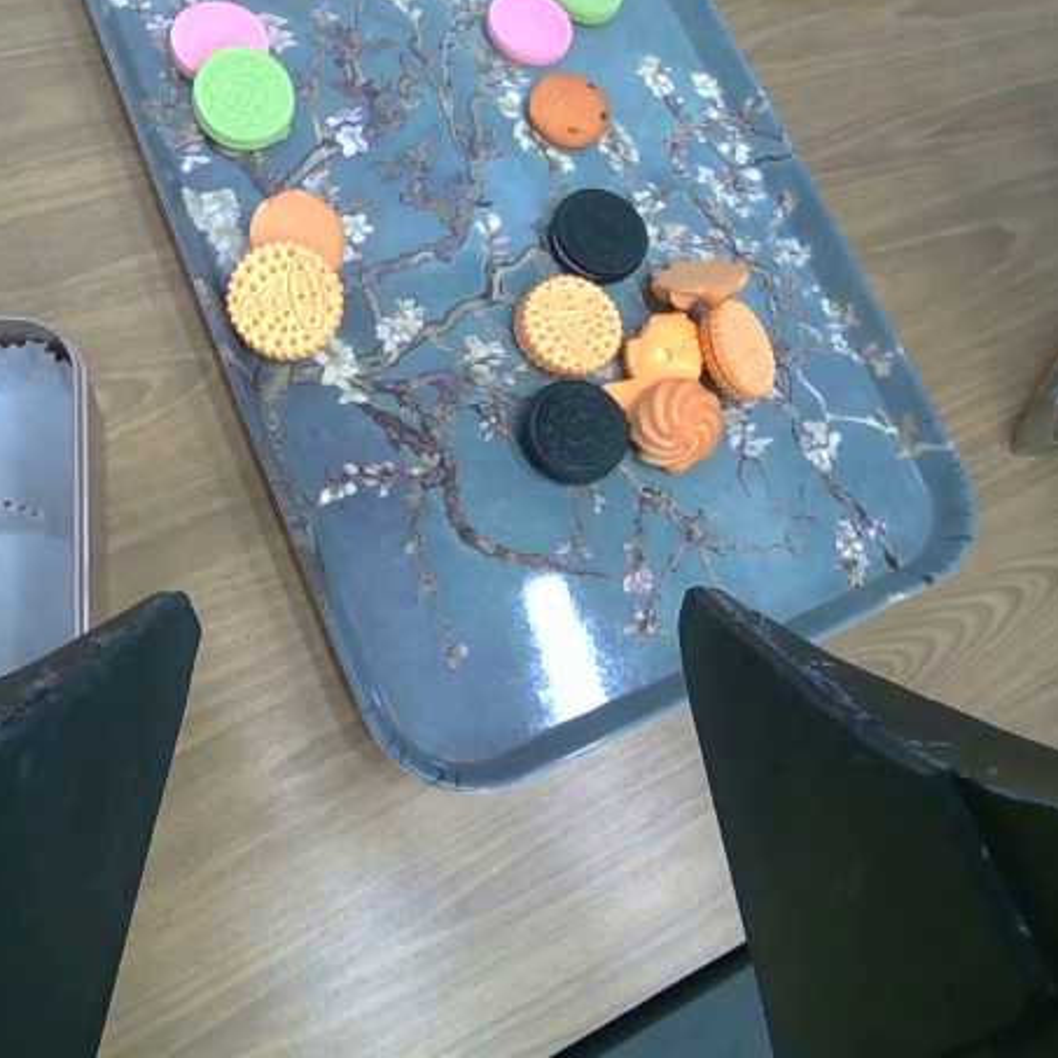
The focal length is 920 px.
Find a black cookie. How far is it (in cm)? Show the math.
Position in the image: (573, 428)
Edge pixels: (528, 408), (622, 455)
Span in the image = √((622 - 528)² + (455 - 408)²) = 105 px
True span ≈ 4.5 cm
Distance from the camera = focal length × true span / span in the image = 920 × 4.5 / 105 = 39.4 cm
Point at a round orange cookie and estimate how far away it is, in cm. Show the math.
Position in the image: (568, 328)
Edge pixels: (532, 289), (606, 363)
Span in the image = √((606 - 532)² + (363 - 289)²) = 105 px
True span ≈ 4.6 cm
Distance from the camera = focal length × true span / span in the image = 920 × 4.6 / 105 = 40.3 cm
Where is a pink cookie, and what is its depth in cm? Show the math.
Position in the image: (526, 19)
Edge pixels: (486, 26), (571, 26)
Span in the image = 571 - 486 = 85 px
True span ≈ 4.4 cm
Distance from the camera = focal length × true span / span in the image = 920 × 4.4 / 85 = 47.6 cm
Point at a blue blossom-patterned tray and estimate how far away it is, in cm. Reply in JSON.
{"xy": [496, 601], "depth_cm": 37.5}
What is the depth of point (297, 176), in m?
0.407
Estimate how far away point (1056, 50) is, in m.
0.563
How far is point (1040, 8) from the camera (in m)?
0.571
